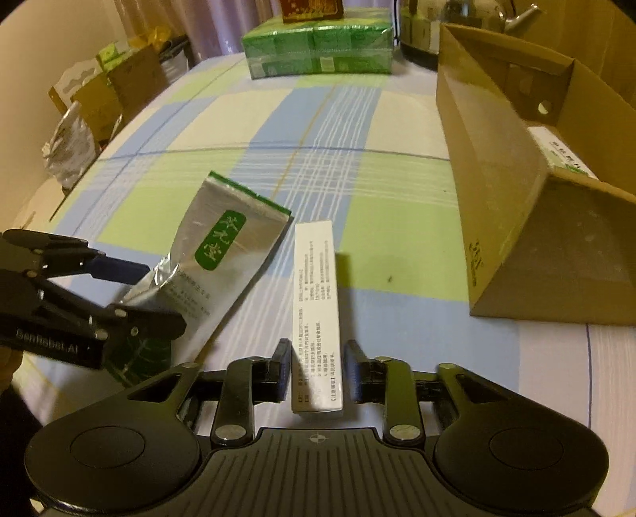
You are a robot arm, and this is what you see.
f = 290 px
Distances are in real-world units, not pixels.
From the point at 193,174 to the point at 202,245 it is 18 centimeters.
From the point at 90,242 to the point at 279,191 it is 25 centimeters.
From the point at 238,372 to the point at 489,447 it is 7 centimeters.
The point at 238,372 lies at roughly 9 centimeters from the camera.
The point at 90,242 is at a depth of 30 centimeters.
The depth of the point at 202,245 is 20 centimeters.
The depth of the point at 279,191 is 29 centimeters.
